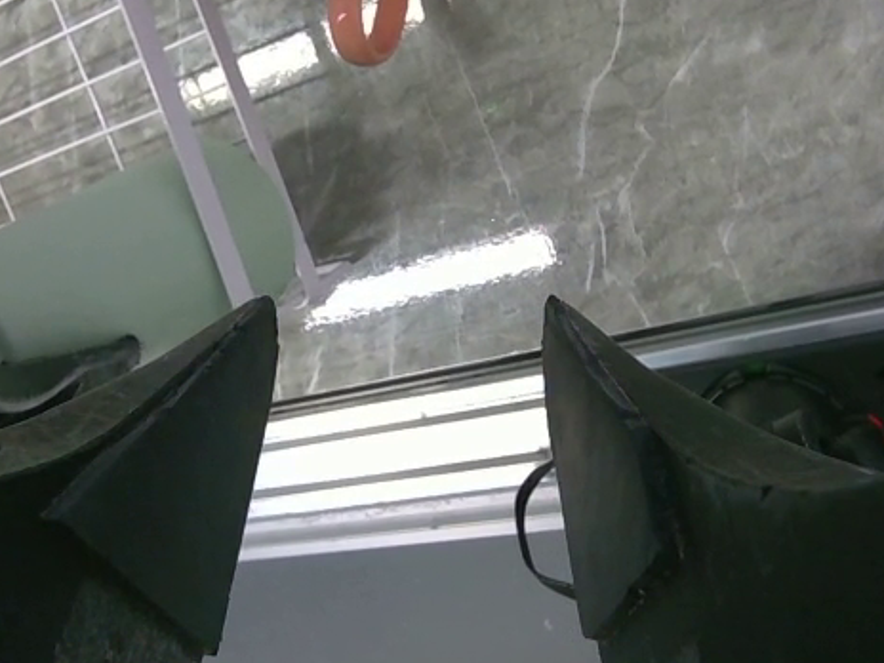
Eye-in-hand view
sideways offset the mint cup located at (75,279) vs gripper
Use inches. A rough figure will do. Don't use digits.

five inches to the left

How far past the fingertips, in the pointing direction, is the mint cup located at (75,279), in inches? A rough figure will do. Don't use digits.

three inches

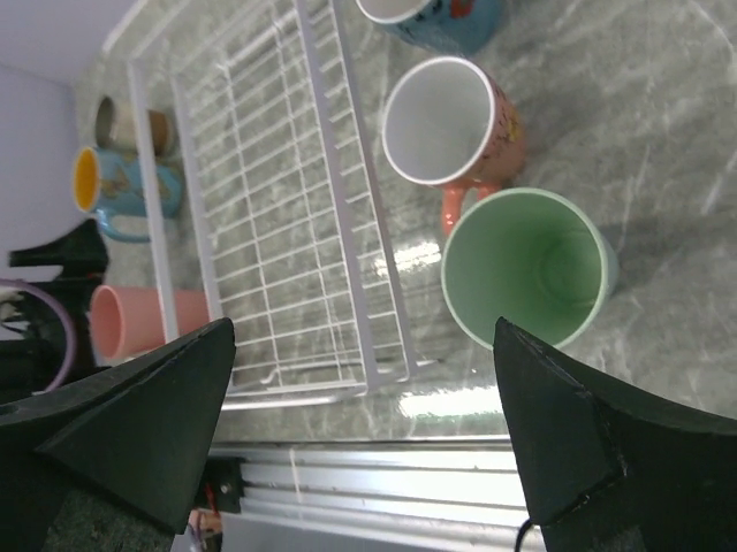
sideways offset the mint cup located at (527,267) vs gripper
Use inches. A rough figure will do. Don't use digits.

five inches to the right

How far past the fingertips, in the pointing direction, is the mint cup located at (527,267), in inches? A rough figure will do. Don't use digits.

five inches

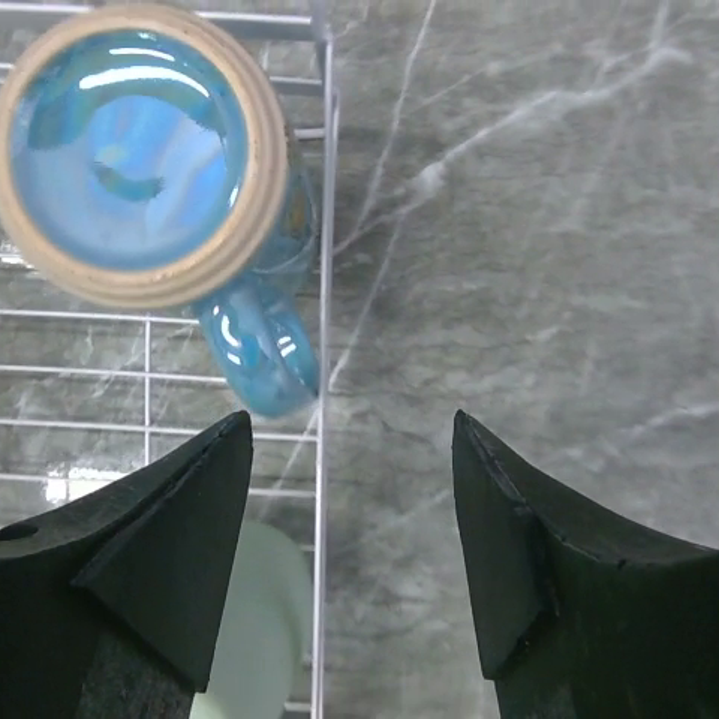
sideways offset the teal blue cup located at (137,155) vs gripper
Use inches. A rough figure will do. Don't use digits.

two inches to the left

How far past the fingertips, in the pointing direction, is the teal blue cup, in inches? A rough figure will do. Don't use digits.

two inches

